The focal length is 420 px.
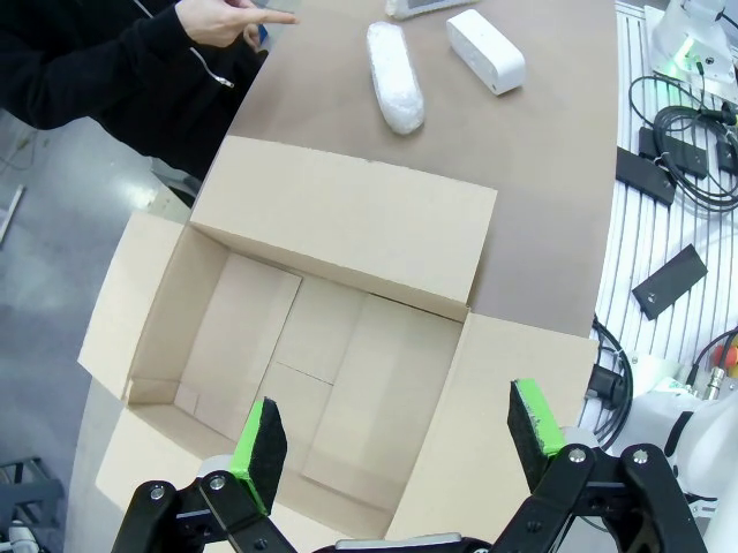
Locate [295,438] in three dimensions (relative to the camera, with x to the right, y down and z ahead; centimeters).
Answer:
(-9.1, 19.6, 49.2)

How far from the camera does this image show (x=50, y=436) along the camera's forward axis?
1632mm

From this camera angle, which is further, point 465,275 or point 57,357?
point 57,357

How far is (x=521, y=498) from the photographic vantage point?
0.312 m

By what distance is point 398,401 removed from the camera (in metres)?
0.478

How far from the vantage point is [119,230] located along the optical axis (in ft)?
5.946

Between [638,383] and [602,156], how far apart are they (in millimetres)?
342

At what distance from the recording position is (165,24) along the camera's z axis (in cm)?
43.3

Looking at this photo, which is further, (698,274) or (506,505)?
(698,274)

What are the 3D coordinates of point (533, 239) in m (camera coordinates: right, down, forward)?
(0.207, -0.054, 0.494)

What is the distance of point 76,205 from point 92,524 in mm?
1736

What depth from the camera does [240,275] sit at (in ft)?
1.843

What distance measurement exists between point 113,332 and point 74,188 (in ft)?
7.208

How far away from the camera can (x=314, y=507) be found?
397mm

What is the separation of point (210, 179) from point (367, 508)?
1.450ft

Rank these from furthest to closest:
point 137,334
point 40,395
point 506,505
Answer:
point 40,395, point 137,334, point 506,505

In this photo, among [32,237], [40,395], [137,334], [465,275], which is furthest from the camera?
[32,237]

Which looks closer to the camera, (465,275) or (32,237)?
(465,275)

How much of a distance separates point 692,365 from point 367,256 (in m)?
0.561

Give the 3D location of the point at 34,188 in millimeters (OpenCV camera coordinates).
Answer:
(-2311, -646, 2162)

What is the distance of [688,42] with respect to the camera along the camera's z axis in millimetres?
555

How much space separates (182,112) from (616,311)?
2.760 ft

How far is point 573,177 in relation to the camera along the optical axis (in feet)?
1.639
